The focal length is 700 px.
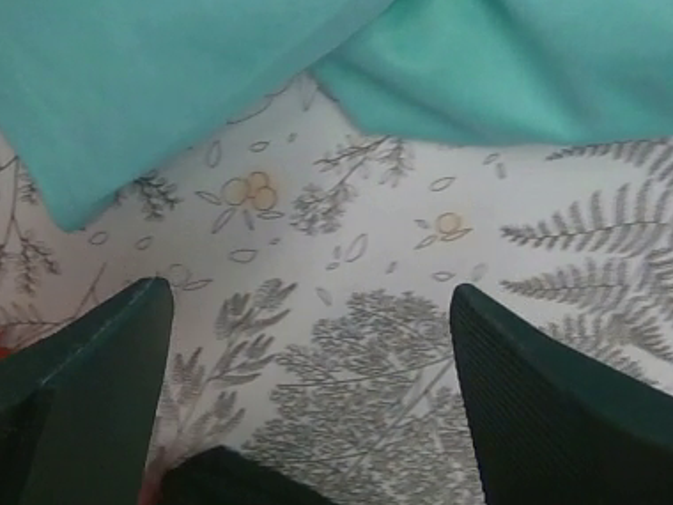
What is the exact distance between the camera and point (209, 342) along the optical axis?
0.25 m

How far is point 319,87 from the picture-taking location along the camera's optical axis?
218mm

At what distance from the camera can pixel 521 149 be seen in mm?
228

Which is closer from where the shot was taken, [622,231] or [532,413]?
[532,413]

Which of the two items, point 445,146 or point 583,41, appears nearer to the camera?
point 583,41

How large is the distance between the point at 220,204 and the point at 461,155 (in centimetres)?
8.1

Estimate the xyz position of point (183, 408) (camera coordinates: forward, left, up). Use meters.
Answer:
(0.259, 0.057, -0.057)

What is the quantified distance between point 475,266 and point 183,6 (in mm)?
128

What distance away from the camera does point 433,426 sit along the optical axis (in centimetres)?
26.6

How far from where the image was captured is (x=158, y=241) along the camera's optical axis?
0.23 metres

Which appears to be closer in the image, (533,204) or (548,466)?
(548,466)

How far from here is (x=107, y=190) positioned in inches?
8.20

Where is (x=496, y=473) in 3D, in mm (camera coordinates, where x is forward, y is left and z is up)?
(114, -26, -35)

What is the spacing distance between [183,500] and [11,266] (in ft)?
0.34

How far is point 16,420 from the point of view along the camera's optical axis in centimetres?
7.6

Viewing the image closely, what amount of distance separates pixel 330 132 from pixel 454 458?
13.5cm

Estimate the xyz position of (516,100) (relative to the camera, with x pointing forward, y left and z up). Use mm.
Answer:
(195, -51, 43)

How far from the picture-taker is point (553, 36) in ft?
0.58

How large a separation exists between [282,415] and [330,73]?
0.419ft

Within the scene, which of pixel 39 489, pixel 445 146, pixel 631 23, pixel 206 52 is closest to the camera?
pixel 39 489

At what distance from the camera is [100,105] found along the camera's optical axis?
0.20 m

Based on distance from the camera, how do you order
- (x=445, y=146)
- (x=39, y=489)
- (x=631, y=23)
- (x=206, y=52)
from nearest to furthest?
(x=39, y=489) → (x=631, y=23) → (x=206, y=52) → (x=445, y=146)

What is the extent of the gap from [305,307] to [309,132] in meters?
0.06
